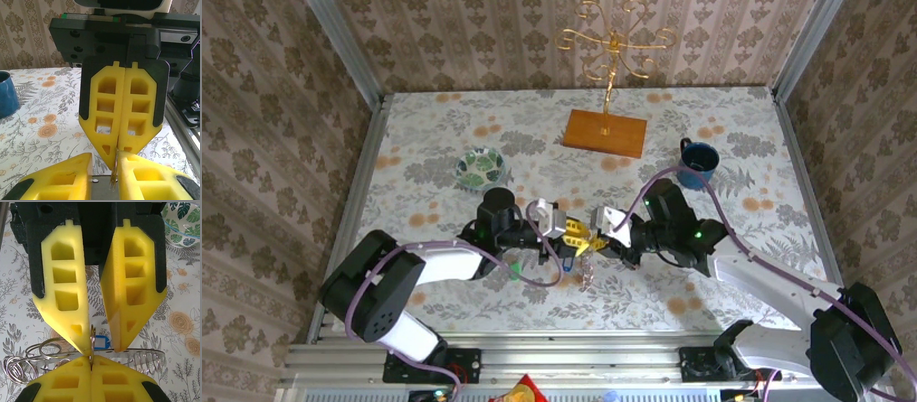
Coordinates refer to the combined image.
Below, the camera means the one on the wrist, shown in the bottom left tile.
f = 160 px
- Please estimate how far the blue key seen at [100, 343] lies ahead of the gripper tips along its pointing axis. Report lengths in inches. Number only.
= 4.8
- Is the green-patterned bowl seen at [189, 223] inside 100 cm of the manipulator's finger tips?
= yes
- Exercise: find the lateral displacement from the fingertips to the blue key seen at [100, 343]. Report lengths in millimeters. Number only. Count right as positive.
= 17
